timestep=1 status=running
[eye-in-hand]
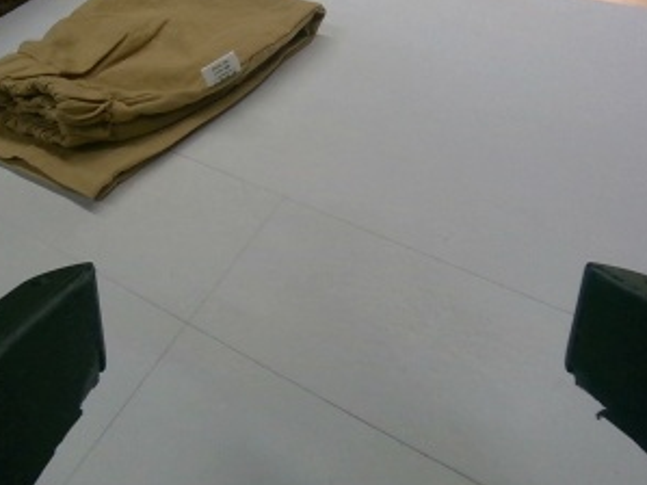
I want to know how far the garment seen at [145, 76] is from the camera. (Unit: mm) Depth: 306 mm.
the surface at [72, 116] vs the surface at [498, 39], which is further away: That would be the surface at [498, 39].
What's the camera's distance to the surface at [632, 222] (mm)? Roughly 266 mm.
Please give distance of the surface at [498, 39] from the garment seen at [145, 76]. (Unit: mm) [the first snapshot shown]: Estimated: 261 mm.
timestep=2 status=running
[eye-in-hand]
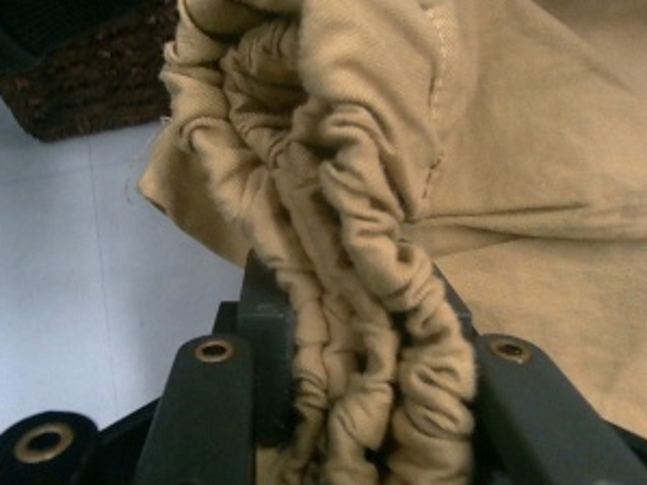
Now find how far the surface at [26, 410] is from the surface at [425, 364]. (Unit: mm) Looks like 195 mm.
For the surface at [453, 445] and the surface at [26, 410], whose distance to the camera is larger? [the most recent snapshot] It's the surface at [26, 410].
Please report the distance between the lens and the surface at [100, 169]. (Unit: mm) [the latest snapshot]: Its depth is about 254 mm.
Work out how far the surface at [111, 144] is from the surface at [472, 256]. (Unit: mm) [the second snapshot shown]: About 204 mm apart.
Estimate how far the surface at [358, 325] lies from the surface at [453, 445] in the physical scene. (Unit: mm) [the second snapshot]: Close to 22 mm.
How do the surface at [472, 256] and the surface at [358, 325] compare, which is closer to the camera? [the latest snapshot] the surface at [358, 325]
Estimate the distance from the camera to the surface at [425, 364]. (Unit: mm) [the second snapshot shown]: It's roughly 71 mm from the lens.
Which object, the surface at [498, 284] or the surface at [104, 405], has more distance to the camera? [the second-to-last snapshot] It's the surface at [498, 284].
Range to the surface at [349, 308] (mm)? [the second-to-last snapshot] That's 232 mm.
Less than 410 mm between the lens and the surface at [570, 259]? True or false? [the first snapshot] true
